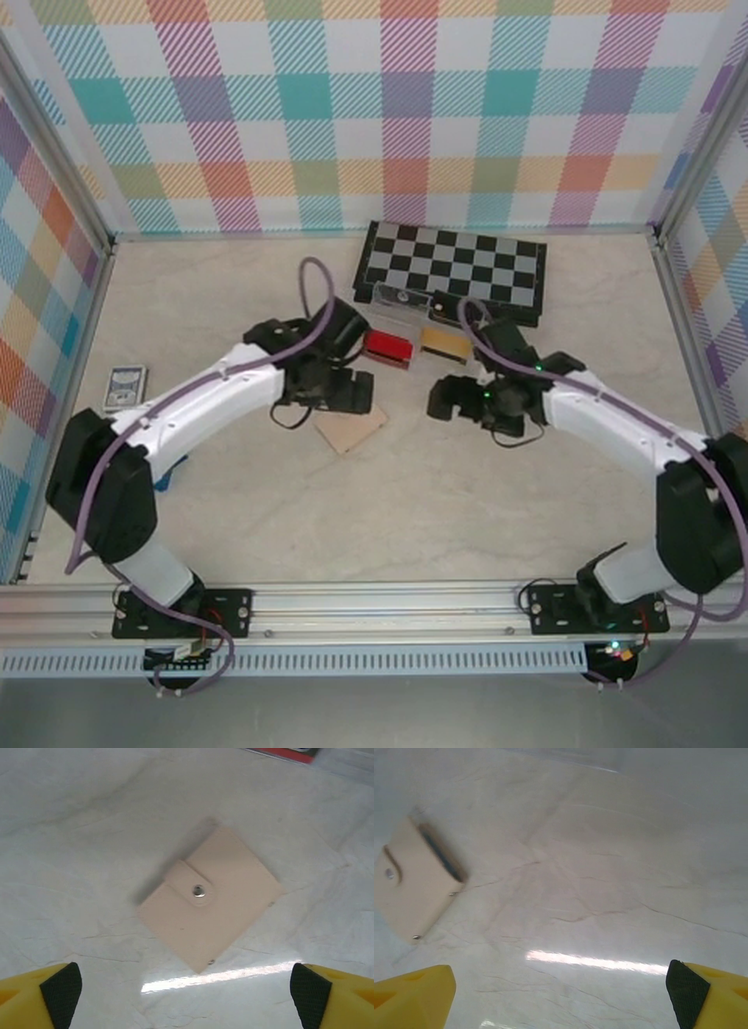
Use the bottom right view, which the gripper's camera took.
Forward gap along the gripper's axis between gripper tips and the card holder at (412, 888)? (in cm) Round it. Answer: I'd say 13 cm.
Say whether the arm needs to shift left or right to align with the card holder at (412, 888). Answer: For the card holder at (412, 888), it's left.
